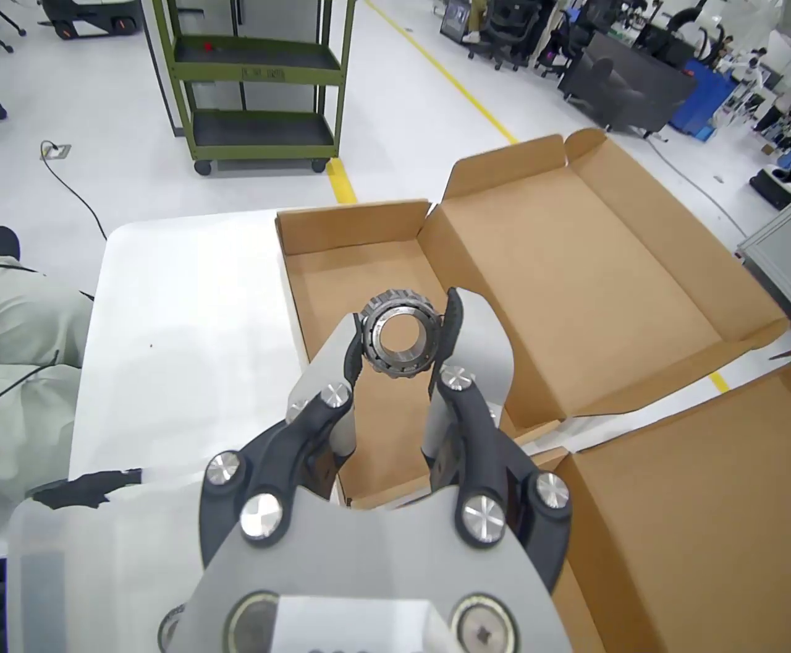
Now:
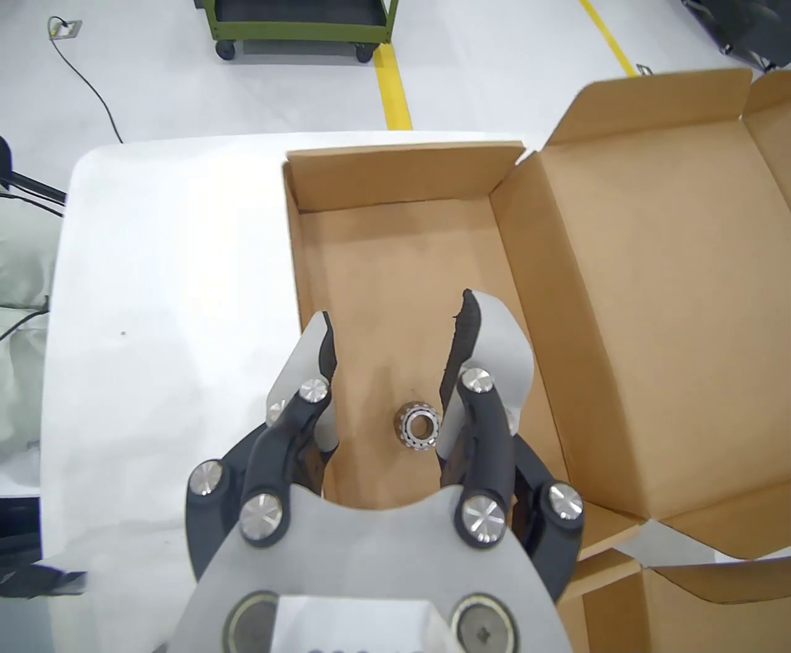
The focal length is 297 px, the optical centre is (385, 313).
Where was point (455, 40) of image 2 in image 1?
[390, 152]
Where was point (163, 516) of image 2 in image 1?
[183, 483]
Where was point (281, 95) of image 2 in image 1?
[252, 200]
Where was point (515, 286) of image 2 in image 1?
[444, 290]
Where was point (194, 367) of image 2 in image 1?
[209, 364]
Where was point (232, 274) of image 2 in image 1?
[237, 299]
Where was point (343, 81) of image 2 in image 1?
[303, 186]
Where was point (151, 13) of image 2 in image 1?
[134, 140]
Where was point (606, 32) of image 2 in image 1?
[506, 134]
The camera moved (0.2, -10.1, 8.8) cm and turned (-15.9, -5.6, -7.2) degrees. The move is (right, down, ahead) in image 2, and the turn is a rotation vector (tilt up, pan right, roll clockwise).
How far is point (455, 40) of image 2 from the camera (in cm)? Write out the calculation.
Match in image 1: (390, 152)
Lens distortion: too large to triangulate
Estimated depth ≈ 124.4 cm
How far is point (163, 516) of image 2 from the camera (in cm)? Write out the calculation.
Match in image 1: (183, 483)
Lens distortion: too large to triangulate
Estimated depth ≈ 21.1 cm
